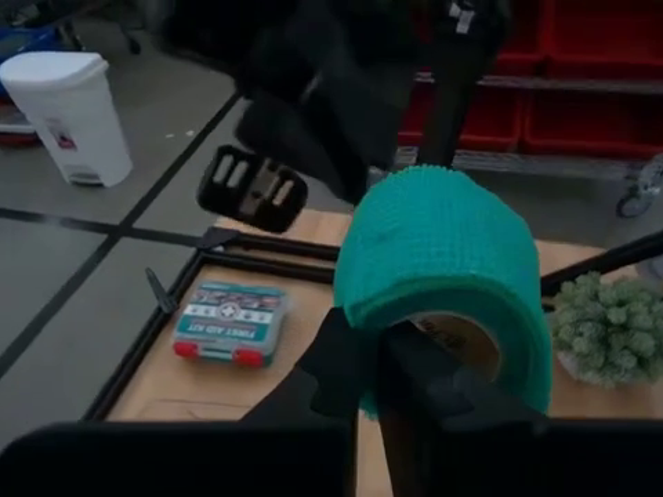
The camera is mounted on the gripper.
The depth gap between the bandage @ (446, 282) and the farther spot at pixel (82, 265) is one hundred seventy-nine centimetres.
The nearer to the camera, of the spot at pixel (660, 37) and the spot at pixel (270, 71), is the spot at pixel (270, 71).
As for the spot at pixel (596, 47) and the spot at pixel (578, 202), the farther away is the spot at pixel (578, 202).
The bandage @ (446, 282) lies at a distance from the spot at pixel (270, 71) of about sixteen centimetres.
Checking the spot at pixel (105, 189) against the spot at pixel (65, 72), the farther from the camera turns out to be the spot at pixel (105, 189).
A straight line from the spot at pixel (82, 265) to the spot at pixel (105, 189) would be fifty-seven centimetres long.
